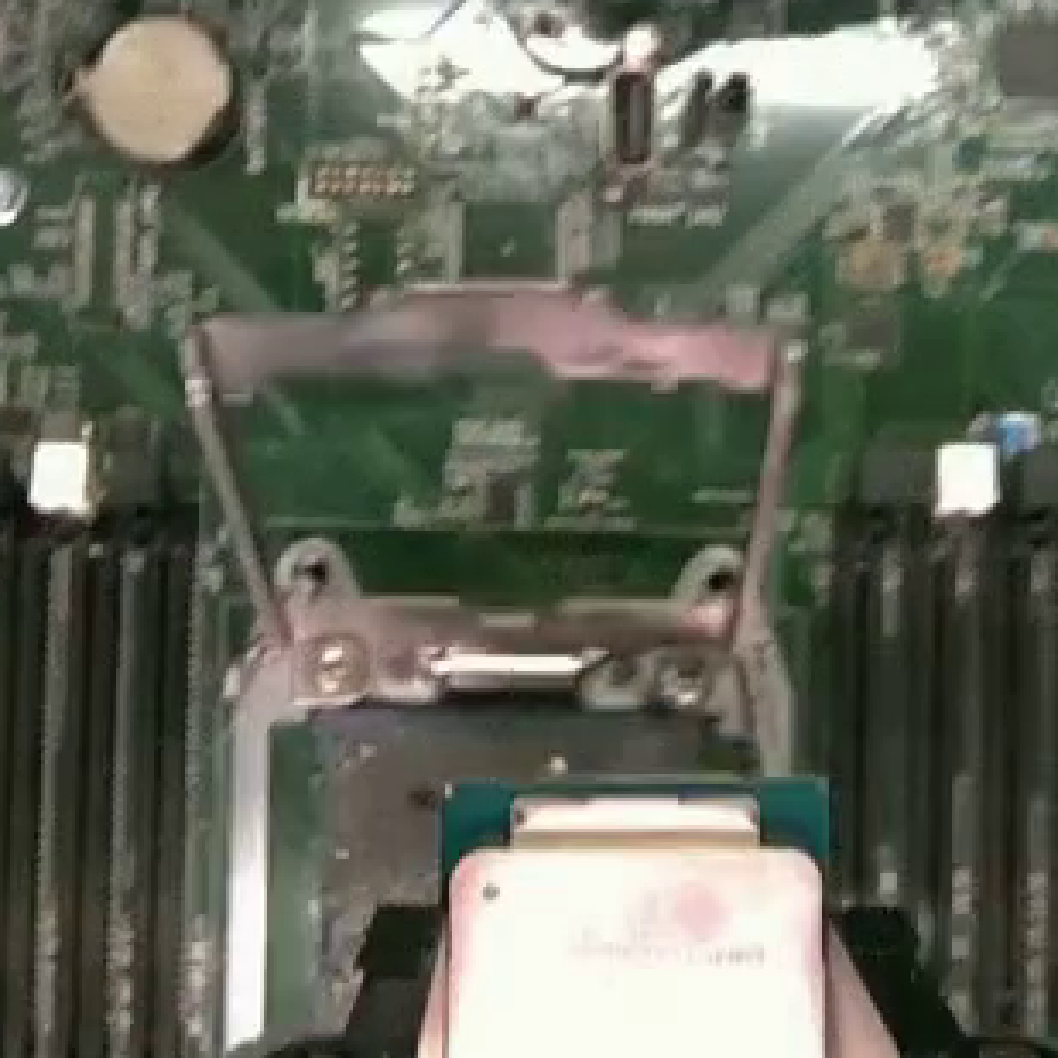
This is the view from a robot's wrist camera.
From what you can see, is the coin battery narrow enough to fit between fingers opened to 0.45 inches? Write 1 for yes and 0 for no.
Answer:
0
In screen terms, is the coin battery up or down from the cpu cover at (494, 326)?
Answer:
up
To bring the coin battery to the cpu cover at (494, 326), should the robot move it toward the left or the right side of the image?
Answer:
right
